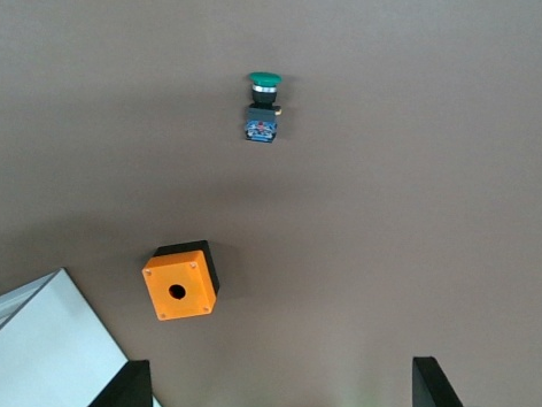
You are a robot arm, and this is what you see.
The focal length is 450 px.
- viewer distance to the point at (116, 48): 54.3 centimetres.
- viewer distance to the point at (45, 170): 60.5 centimetres.
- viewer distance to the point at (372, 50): 51.6 centimetres.
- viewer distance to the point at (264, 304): 65.0 centimetres.
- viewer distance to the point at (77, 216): 62.5 centimetres.
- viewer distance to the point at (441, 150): 54.9 centimetres.
